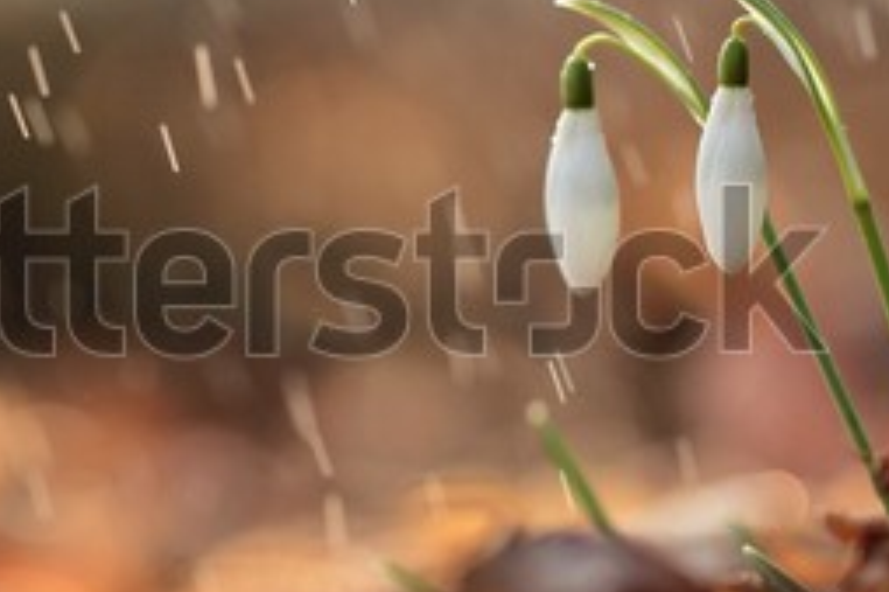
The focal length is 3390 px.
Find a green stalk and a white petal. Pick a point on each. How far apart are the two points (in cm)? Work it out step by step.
Green stalk: at (841, 155), depth ≈ 33.6 cm
White petal: at (729, 180), depth ≈ 34.3 cm
Offset in the image plane ≈ 1.0 cm
Depth offset = 34.3 − 33.6 = 0.7 cm
Distance = √(offset in the image plane² + depth offset²) = √(1.0² + 0.7²) = 1.2 cm
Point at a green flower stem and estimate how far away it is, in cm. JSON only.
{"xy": [778, 260], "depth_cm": 33.9}
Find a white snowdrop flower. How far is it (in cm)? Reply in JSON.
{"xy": [582, 183], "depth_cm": 35.1}
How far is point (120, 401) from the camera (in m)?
0.473
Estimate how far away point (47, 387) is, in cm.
47.5
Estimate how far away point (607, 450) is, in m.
0.448
